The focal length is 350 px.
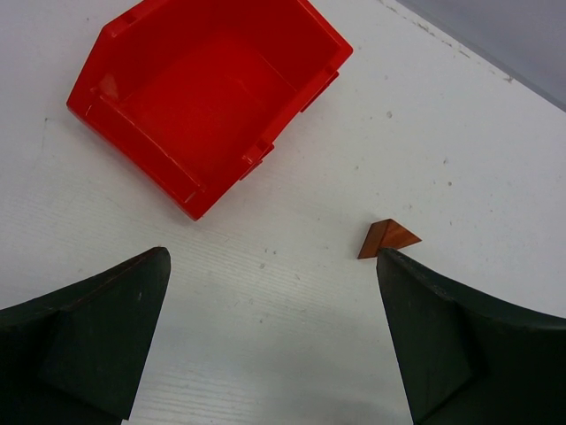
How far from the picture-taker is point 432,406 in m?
0.10

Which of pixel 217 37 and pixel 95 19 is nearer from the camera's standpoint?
pixel 95 19

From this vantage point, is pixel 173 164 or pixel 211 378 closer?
pixel 173 164

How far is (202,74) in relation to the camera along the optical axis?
0.30m

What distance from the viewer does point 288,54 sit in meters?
0.31

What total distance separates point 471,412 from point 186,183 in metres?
0.21

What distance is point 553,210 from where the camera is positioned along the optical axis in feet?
1.55

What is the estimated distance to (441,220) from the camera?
1.269ft

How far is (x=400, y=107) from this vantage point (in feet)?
1.29

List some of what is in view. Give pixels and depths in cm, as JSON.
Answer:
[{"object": "reddish-brown wedge", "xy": [387, 239], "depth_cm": 31.6}, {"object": "empty red plastic bin", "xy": [212, 97], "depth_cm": 30.2}]

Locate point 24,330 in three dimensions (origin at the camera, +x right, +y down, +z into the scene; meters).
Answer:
(-0.053, 0.023, 0.068)

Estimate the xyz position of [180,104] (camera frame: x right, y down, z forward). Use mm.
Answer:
(-91, -93, 290)

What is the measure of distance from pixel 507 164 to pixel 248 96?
0.35 meters

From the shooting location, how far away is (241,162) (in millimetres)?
227

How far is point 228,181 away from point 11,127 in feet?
0.52

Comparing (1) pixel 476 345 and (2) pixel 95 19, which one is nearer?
(1) pixel 476 345

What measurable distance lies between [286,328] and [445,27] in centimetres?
43.6

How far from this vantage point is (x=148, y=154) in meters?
0.24
